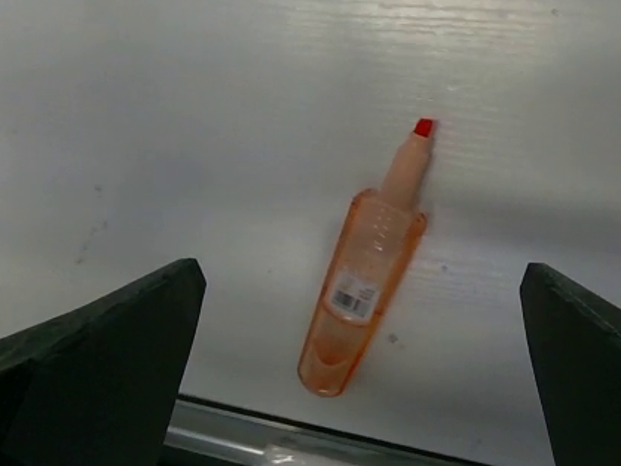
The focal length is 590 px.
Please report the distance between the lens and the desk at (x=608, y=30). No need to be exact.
Its depth is about 6 inches.
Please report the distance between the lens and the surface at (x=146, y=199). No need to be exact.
Estimated at 10 inches.
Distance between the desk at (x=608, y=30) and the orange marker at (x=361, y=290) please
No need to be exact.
Roughly 5 inches.
